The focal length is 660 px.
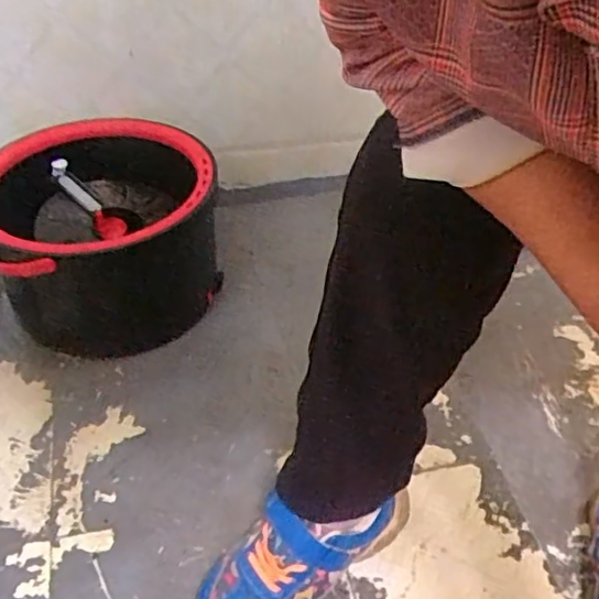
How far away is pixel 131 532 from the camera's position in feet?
2.201

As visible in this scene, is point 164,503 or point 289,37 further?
point 289,37

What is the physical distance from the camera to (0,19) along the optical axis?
83.6cm

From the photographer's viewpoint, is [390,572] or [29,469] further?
[29,469]

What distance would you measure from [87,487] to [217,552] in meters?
0.166

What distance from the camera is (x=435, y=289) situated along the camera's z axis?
475 millimetres

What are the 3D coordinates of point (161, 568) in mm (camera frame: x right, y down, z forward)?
(-140, 273, 645)

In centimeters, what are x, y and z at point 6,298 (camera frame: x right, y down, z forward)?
(-39.2, -0.1, 86.2)

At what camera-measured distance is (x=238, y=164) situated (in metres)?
1.012

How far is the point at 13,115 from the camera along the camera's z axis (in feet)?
3.005

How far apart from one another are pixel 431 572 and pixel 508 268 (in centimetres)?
33.4

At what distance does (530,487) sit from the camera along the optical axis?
0.910 m

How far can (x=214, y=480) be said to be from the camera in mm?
711

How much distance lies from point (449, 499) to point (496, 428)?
297 millimetres

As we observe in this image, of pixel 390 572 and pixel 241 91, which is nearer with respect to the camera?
pixel 390 572

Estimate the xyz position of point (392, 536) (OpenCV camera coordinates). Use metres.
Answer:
(0.096, 0.244, 0.669)

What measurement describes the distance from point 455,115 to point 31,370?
2.178ft

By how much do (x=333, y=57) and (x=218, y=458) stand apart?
0.597 meters

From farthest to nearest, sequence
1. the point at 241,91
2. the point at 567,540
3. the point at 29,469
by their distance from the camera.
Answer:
the point at 241,91 > the point at 567,540 > the point at 29,469

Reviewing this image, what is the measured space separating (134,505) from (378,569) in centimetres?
26.6

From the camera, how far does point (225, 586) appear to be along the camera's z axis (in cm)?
59.3

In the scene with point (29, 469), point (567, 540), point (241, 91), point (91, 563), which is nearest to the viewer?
point (91, 563)

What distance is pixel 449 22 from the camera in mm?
247
